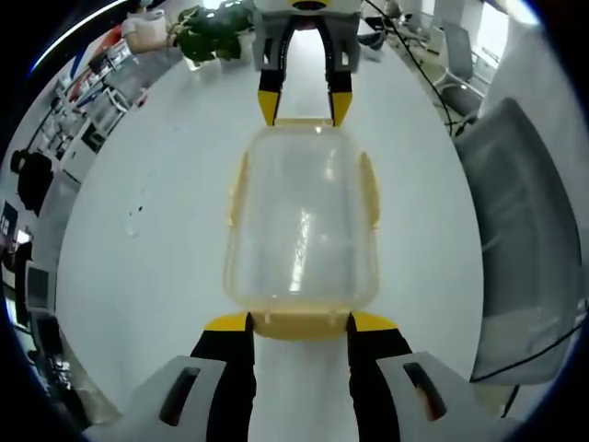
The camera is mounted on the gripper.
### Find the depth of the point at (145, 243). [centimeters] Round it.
25cm, roughly.

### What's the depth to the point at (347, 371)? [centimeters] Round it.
It's 17cm away.

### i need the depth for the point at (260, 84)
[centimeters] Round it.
Roughly 16cm.

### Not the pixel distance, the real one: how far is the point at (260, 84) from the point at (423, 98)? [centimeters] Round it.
roughly 41cm

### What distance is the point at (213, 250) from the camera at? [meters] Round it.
It's about 0.24m away.

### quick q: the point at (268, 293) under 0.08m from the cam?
No.

